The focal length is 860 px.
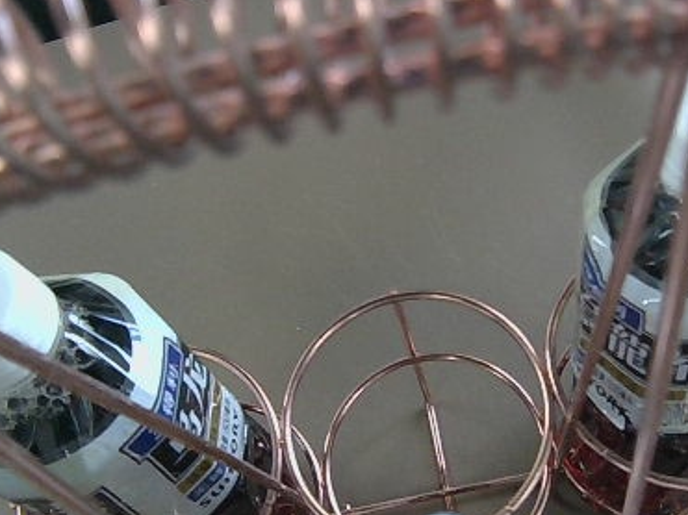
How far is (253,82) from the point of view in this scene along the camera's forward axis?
0.096m

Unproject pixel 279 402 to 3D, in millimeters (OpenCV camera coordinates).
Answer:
(-31, 69, 408)

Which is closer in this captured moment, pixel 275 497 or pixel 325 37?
pixel 325 37

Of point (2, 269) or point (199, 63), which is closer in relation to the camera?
point (199, 63)

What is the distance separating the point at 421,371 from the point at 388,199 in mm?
99

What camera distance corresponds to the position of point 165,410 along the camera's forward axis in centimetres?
23.4

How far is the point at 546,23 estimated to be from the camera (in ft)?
0.329

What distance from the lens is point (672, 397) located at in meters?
0.239

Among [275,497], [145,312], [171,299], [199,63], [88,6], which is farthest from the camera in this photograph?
[88,6]

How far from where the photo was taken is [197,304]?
442 mm

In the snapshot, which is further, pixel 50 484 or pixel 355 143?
pixel 355 143

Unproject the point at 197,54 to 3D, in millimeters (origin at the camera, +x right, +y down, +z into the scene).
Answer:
(-16, -22, 96)

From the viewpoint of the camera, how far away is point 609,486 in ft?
1.034

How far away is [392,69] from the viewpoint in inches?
3.89

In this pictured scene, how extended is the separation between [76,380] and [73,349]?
0.030 metres

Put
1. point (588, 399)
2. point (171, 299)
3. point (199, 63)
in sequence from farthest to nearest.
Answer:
point (171, 299) > point (588, 399) > point (199, 63)

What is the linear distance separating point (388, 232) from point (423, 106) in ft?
0.258

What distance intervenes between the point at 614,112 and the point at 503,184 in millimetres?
71

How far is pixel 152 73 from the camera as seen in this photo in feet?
0.314

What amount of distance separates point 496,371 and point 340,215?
0.120 m

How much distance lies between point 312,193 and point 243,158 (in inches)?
1.85

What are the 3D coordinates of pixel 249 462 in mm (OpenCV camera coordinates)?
(-32, 70, 294)

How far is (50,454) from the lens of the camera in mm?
218
